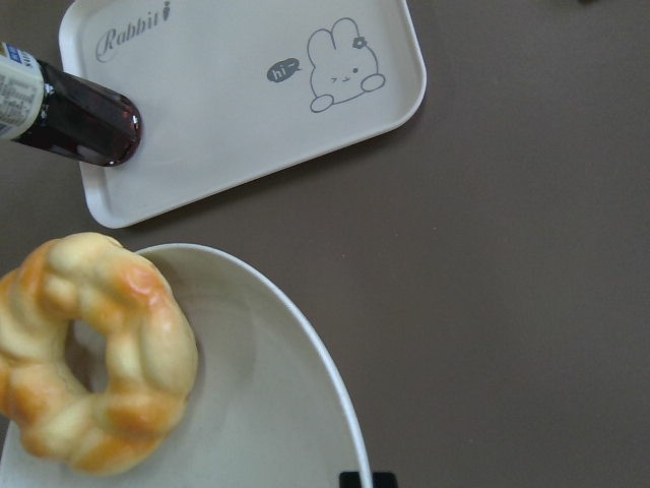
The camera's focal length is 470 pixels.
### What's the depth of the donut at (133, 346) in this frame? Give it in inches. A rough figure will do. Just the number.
7

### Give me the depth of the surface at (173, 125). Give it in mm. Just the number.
355

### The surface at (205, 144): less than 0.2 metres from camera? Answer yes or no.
No.

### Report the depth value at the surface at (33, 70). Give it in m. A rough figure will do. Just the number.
0.28

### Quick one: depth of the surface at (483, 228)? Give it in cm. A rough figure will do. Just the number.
29

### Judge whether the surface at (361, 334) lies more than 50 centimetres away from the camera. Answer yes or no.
No.

